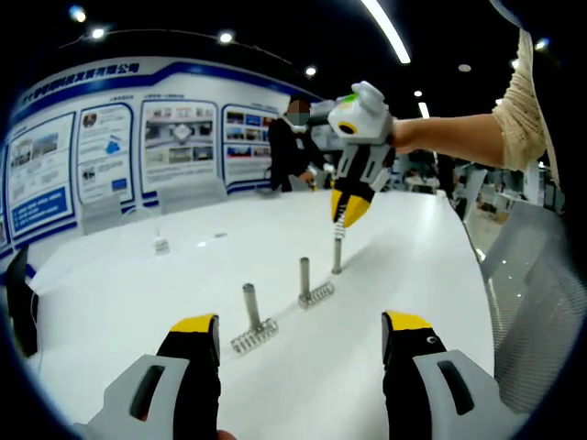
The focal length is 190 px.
distance the small silver coil spring @ (339,222) to the spot at (260,143) (centimetres):
248.2
the spot at (260,143) camera range (centimetres):
243.8
farther from viewpoint the spot at (398,269) vs the spot at (276,214):
spot at (276,214)
the small silver coil spring @ (339,222) depth value (centimetres):
28.3
the spot at (183,107) z-depth (centimetres):
157.3
est. distance the spot at (215,106) to the spot at (246,354) (centimetres):
244.8
